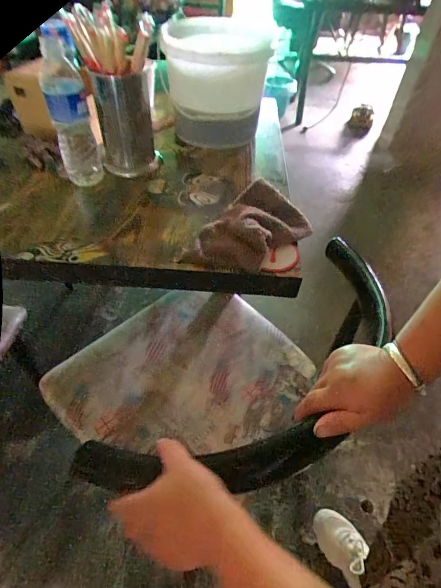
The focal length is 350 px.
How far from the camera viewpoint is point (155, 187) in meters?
0.675

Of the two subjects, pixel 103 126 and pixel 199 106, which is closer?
pixel 103 126

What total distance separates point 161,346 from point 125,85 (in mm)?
507

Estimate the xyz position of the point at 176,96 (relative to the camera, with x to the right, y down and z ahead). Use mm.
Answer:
(-105, -472, 833)

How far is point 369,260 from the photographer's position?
8.672ft

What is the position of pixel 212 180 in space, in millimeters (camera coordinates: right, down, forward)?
(-15, -224, 689)

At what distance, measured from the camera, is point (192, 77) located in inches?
29.24

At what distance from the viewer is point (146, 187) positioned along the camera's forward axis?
0.669m

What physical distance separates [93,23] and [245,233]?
40.7cm

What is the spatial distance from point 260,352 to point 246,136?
0.494 meters

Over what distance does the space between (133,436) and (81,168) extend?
50.8 cm

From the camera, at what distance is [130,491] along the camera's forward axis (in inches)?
12.68

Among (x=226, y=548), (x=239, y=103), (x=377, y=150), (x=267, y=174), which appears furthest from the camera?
(x=377, y=150)

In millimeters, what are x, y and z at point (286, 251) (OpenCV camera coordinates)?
(104, -67, 545)

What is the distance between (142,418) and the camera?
0.673m

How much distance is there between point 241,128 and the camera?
770 millimetres

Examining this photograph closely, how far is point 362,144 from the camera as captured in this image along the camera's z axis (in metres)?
2.537

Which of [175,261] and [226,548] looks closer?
[226,548]

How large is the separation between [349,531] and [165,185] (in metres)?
0.929

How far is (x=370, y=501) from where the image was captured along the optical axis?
3.230 ft

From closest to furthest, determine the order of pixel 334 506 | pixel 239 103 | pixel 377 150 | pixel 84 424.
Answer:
pixel 84 424
pixel 239 103
pixel 334 506
pixel 377 150

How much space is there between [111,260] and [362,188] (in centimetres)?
236.7

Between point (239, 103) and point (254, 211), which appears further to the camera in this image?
point (239, 103)
